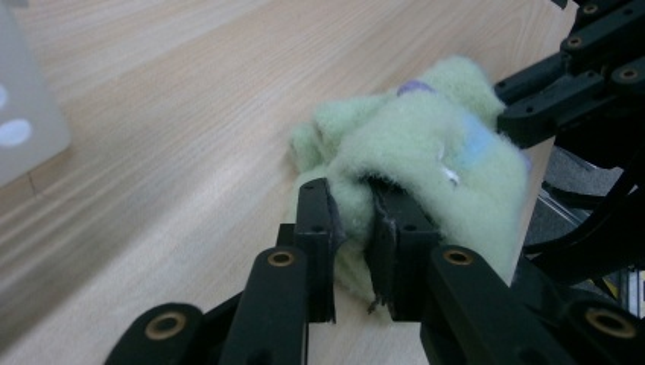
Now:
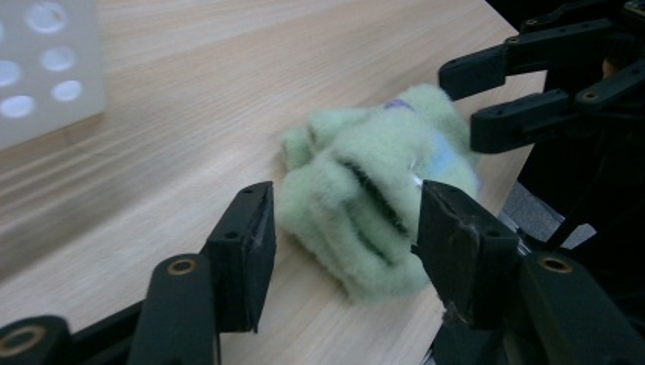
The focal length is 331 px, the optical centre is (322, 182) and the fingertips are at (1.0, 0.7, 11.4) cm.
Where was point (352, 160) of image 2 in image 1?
[366, 169]
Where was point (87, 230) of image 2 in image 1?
[72, 291]
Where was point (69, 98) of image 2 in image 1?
[16, 140]
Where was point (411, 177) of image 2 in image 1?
[443, 170]
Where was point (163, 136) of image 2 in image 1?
[145, 162]
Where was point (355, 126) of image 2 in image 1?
[360, 125]
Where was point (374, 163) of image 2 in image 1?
[396, 161]
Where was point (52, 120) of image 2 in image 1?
[7, 170]
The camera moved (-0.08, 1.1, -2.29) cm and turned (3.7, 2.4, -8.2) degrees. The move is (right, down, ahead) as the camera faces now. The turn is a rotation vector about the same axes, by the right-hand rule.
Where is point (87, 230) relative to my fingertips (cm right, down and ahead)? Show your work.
Match in image 1: (72, 291)
Lens distortion: small
Without the rotation = (72, 291) rotated by (-3.7, -2.4, 8.2) degrees = (28, 279)
Parallax in x = 28 - 87 = -59 px
Pixels from centre = 28 - 322 = -294 px
Depth = (focal length × move right - pixels from centre × move ahead) / parallax = (331 × (-0.08) - (-294) × (-2.29)) / (-59) = (-26.48 - 673.26) / (-59) = -699.74 / (-59) = 11.9 cm
Right of the camera = (x - centre x) × depth / focal length = (87 - 322) × 11.9 / 331 = -8.4 cm
Down from the camera = (y - centre y) × depth / focal length = (230 - 182) × 11.9 / 331 = 1.7 cm
Offset = (right, down, depth) - fingertips = (-8.4, 1.7, 11.9) - (1.0, 0.7, 11.4) = (-9.4, 1.0, 0.5) cm
Between the fingers? no
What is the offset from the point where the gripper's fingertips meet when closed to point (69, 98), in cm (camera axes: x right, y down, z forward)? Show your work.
Match in image 1: (16, 140)
Lens distortion: small
Without the rotation = (16, 140) rotated by (-3.7, -2.4, 8.2) degrees = (1, 115)
Parallax in x = 1 - 69 = -68 px
Pixels from centre = 1 - 322 = -321 px
Depth = (focal length × move right - pixels from centre × move ahead) / parallax = (331 × (-0.08) - (-321) × (-2.29)) / (-68) = (-26.48 - 735.09) / (-68) = -761.57 / (-68) = 11.2 cm
Right of the camera ≈ -8.7 cm
Down from the camera ≈ -2.9 cm
Offset = (right, down, depth) - fingertips = (-8.7, -2.9, 11.2) - (1.0, 0.7, 11.4) = (-9.7, -3.6, -0.2) cm
Between the fingers? no
